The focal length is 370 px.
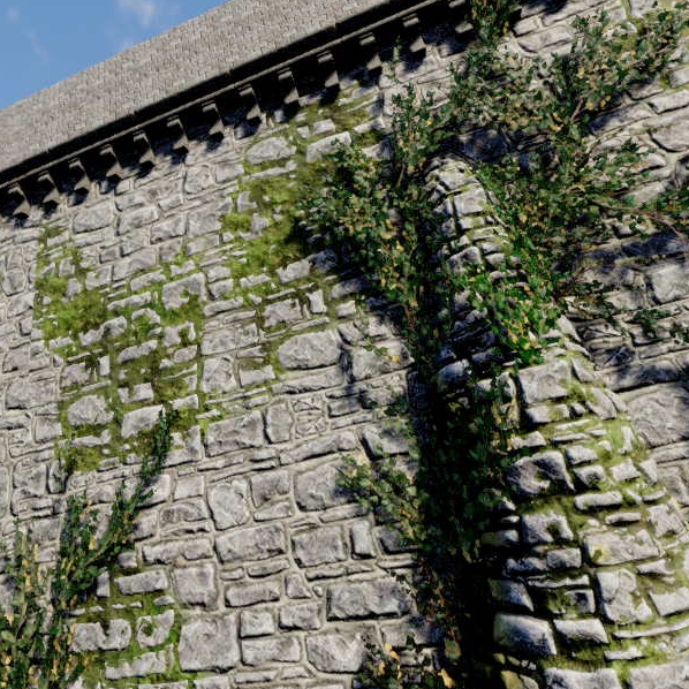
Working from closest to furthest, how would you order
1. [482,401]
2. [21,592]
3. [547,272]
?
1. [482,401]
2. [547,272]
3. [21,592]

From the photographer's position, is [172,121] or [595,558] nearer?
[595,558]

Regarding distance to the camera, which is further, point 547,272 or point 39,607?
point 39,607

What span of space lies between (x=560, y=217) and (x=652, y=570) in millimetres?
5059

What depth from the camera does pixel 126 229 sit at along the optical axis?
909 centimetres

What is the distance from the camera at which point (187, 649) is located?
20.1 ft

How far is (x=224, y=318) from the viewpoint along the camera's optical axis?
7699mm

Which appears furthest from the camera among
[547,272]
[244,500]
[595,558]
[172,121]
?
[172,121]

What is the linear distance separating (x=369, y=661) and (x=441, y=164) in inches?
337

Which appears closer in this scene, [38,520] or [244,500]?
[244,500]

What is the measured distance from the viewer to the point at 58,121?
10.1 metres

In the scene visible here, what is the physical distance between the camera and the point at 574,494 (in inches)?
177

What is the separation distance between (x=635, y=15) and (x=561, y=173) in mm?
4135

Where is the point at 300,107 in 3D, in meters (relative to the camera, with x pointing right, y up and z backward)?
(-1.05, 5.58, -8.74)

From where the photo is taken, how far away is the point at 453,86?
24.0ft

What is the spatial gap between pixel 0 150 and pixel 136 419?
9336 mm

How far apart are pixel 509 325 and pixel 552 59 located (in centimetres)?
610

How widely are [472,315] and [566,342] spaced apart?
132 centimetres

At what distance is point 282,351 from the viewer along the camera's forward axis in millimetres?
7159

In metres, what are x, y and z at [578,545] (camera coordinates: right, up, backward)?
(2.73, -2.35, -4.28)

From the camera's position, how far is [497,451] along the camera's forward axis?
16.2 feet

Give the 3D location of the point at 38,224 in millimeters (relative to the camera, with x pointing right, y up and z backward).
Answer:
(-8252, 3238, -9969)

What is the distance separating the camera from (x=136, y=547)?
6832 millimetres
